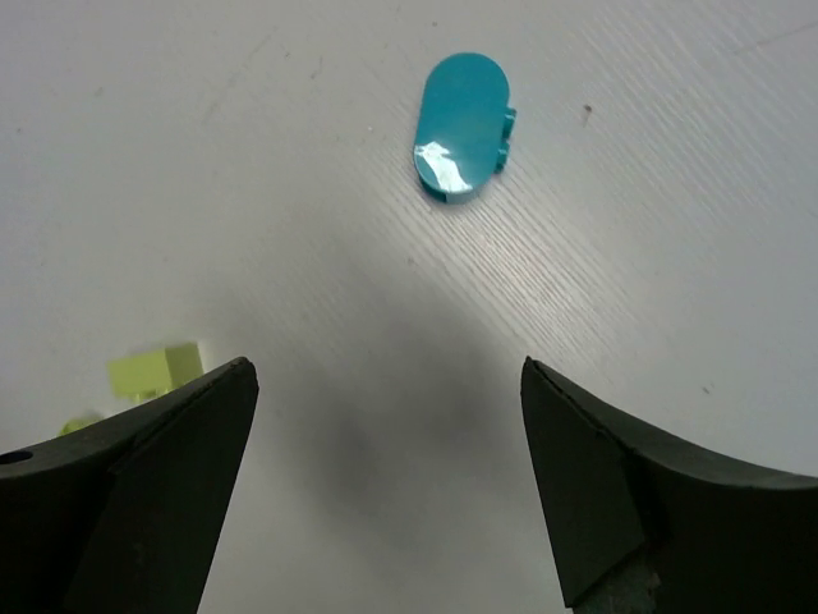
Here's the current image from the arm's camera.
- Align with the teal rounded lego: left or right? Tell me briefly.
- That's right.
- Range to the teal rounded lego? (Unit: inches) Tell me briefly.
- Estimated at 8.8 inches.
